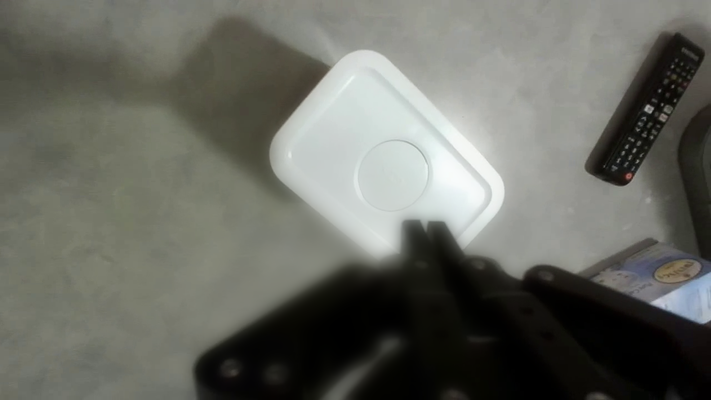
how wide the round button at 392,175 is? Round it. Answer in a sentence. The breadth of the round button at 392,175 is about 5cm.
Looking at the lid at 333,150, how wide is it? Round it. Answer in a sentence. From the image, the width of the lid at 333,150 is estimated at 11cm.
